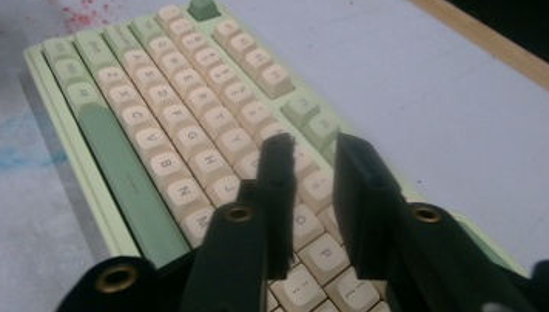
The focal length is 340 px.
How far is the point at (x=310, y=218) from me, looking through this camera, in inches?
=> 6.2
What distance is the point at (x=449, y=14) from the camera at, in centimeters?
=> 41.3
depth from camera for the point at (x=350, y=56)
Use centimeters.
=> 30.0
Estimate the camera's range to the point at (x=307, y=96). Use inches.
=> 7.8
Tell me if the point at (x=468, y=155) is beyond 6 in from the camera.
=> yes
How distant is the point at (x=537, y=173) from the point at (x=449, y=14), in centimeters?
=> 26.0
